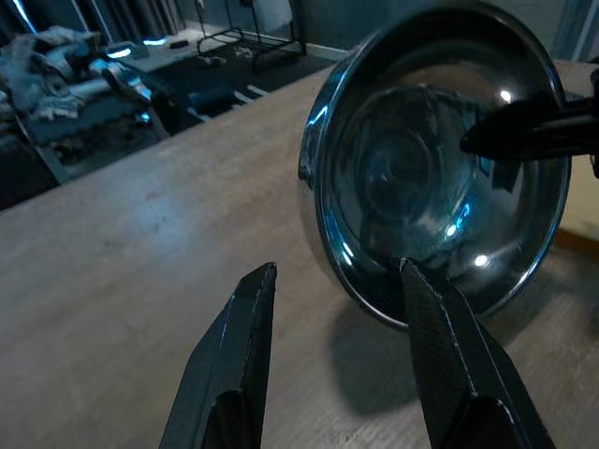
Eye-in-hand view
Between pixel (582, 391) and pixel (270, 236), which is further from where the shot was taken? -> pixel (270, 236)
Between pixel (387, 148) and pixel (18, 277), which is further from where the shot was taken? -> pixel (18, 277)
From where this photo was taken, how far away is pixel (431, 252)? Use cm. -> 21.3
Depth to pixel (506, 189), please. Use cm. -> 22.9
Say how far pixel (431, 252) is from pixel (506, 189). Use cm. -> 6.4
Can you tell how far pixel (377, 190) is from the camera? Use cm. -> 21.0
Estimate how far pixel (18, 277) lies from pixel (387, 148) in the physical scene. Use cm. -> 34.0
